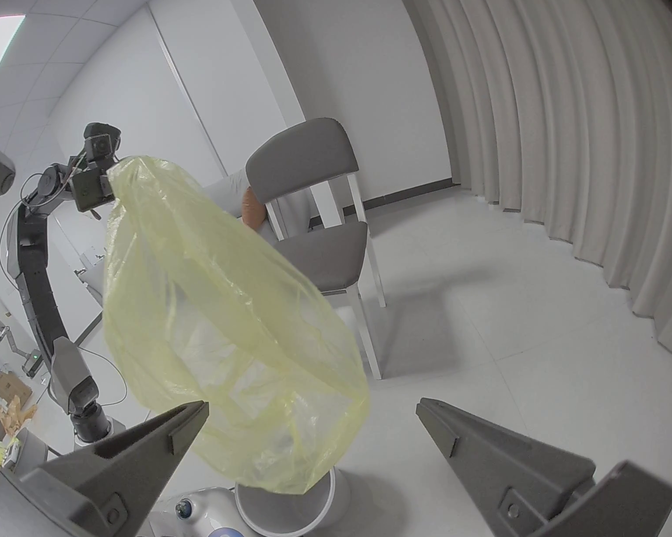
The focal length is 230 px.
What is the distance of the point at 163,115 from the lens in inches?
62.79

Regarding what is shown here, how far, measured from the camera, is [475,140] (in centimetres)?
144.1

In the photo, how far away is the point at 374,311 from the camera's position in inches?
40.22

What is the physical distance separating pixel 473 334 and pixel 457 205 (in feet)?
4.19

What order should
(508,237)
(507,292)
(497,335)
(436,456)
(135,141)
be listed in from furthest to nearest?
(135,141) → (508,237) → (507,292) → (497,335) → (436,456)

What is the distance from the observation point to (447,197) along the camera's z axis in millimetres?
1881

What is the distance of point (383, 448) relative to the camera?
52.3 cm

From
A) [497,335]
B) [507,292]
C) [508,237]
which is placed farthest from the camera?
[508,237]

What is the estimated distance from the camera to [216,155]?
1847 mm

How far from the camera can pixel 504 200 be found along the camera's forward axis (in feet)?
4.36

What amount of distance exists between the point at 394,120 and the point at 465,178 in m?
0.78

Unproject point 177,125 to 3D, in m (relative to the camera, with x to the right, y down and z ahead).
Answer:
(-1.463, -1.422, 1.671)

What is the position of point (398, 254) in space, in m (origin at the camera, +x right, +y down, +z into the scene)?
(0.375, -0.088, 1.359)

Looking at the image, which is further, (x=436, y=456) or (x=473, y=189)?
(x=473, y=189)

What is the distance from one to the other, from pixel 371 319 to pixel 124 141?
2.94m

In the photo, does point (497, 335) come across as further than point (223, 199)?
No

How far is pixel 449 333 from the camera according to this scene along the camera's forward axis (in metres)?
0.79

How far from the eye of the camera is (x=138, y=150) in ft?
5.61

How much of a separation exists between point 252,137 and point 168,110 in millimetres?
947

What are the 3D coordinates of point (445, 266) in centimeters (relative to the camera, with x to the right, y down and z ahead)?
(56.4, -1.7, 112.2)

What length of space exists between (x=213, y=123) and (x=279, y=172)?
1638mm

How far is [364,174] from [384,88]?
772 mm

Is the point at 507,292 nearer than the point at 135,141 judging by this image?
Yes
